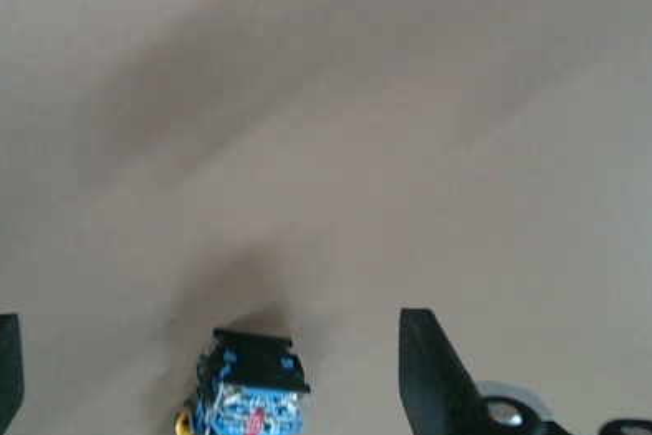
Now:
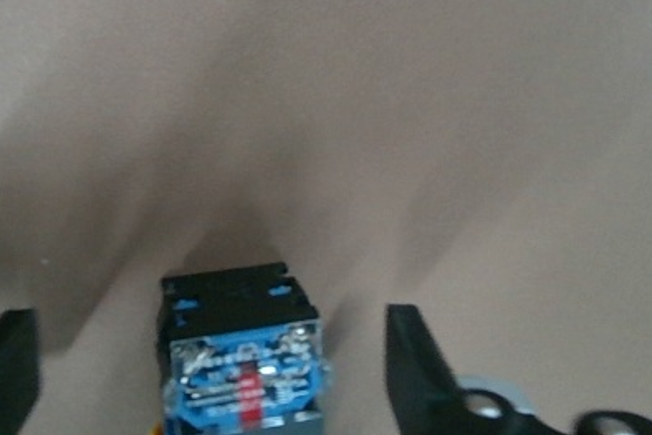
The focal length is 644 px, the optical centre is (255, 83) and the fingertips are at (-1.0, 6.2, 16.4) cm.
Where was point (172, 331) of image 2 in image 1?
[221, 373]
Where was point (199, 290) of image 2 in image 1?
[238, 347]
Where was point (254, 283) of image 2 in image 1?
[272, 352]
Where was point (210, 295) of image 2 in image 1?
[246, 354]
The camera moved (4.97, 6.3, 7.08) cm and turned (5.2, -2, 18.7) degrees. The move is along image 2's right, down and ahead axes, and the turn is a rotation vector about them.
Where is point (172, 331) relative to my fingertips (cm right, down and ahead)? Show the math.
In image 1: (221, 373)
Lens distortion: small
Corrected for the turn = (221, 373) rotated by (-5.2, 2, -18.7) degrees = (351, 438)
Parallax in x = 351 − 172 = 179 px
Pixels from centre = 351 − 255 = 96 px
Depth = (focal length × move right − pixels from centre × move ahead) ÷ parallax = (644 × 4.97 − 96 × 7.08) ÷ 179 = (3200.68 − 679.68) ÷ 179 = 2521 ÷ 179 = 14.1 cm
Right of the camera = (x − centre x) × depth ÷ focal length = (172 − 255) × 14.1 ÷ 644 = -1.8 cm
Down from the camera = (y − centre y) × depth ÷ focal length = (331 − 83) × 14.1 ÷ 644 = 5.4 cm
From the fingertips = (right, down, depth) − fingertips = (-1.8, 5.4, 14.1) − (-1.0, 6.2, 16.4) = (-0.8, -0.8, -2.3) cm
Between the fingers? yes
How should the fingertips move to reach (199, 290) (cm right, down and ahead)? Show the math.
In image 1: (238, 347)
Lens distortion: small
Corrected for the turn = (238, 347) rotated by (-5.2, 2, -18.7) degrees = (359, 405)
Parallax in x = 359 − 199 = 160 px
Pixels from centre = 359 − 255 = 104 px
Depth = (focal length × move right − pixels from centre × move ahead) ÷ parallax = (644 × 4.97 − 104 × 7.08) ÷ 160 = (3200.68 − 736.32) ÷ 160 = 2464.36 ÷ 160 = 15.4 cm
Right of the camera = (x − centre x) × depth ÷ focal length = (199 − 255) × 15.4 ÷ 644 = -1.3 cm
Down from the camera = (y − centre y) × depth ÷ focal length = (290 − 83) × 15.4 ÷ 644 = 5.0 cm
From the fingertips = (right, down, depth) − fingertips = (-1.3, 5.0, 15.4) − (-1.0, 6.2, 16.4) = (-0.3, -1.2, -1.0) cm
Between the fingers? maybe
